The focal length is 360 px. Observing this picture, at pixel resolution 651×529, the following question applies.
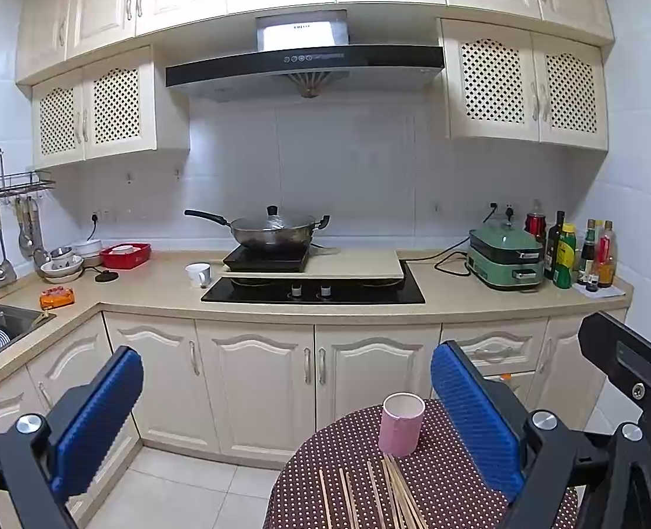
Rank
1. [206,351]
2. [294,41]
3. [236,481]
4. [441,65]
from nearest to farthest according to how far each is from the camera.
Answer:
1. [441,65]
2. [294,41]
3. [206,351]
4. [236,481]

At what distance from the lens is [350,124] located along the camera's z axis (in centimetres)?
145.4

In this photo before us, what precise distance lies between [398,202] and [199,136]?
0.942 metres

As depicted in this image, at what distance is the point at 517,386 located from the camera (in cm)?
113.7

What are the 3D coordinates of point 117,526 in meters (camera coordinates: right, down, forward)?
(-0.738, 1.012, 0.931)

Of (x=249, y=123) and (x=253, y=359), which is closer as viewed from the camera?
(x=253, y=359)

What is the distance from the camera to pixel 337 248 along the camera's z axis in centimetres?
149.4

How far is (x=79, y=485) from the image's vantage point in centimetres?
6.5

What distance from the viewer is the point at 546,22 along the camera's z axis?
88.2 centimetres

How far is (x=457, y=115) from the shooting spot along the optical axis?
3.679 ft

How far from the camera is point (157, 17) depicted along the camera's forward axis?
0.968m

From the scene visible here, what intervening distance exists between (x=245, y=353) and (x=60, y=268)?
3.094 ft

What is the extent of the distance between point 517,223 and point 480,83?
0.707 m

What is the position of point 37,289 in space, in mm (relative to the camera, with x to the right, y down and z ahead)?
(-1220, 126, 1194)

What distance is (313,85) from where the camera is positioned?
1.190m

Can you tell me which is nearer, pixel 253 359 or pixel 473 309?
pixel 473 309

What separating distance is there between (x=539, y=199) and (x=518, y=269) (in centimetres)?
56.3

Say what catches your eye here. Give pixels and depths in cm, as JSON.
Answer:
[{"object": "upright pink cup", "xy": [401, 423], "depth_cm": 60.4}, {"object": "hob", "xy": [363, 290], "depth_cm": 125.1}, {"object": "green cooker", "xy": [505, 257], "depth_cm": 114.9}, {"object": "white mug", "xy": [199, 275], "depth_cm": 127.5}, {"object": "brown dotted cloth", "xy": [461, 505], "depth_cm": 49.6}]
